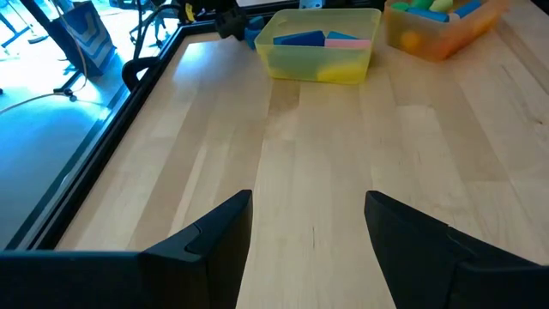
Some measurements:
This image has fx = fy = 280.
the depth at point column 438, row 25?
40.2 cm
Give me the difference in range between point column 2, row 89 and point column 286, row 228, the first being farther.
231.7 cm
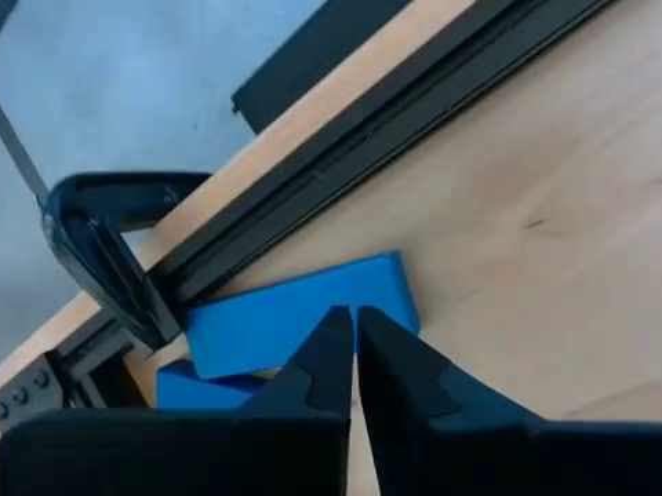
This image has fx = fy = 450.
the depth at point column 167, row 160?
119.3 cm
